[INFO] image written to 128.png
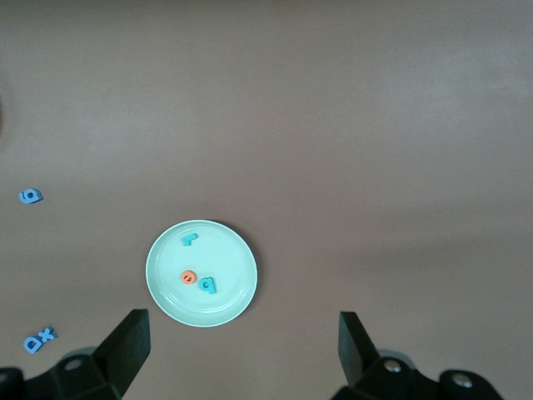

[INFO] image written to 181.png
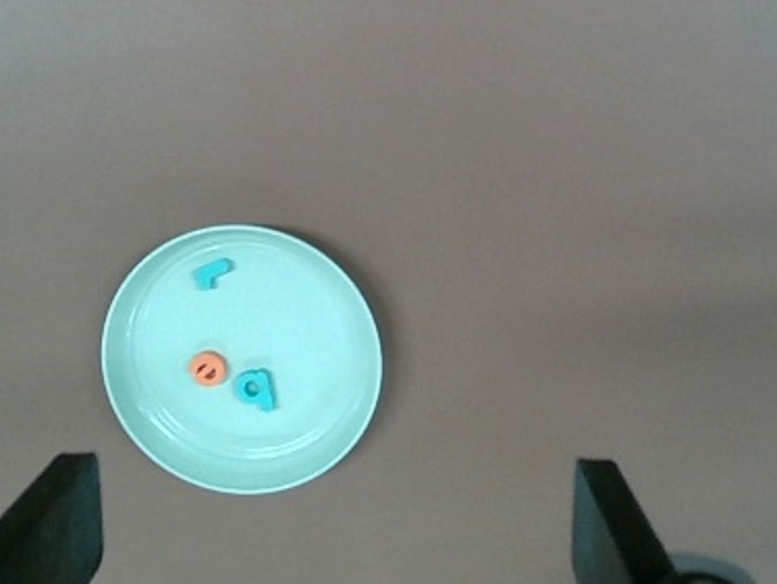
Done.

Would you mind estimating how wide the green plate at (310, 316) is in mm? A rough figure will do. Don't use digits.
two hundred millimetres

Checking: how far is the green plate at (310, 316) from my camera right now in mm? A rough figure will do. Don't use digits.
five hundred seventy-seven millimetres

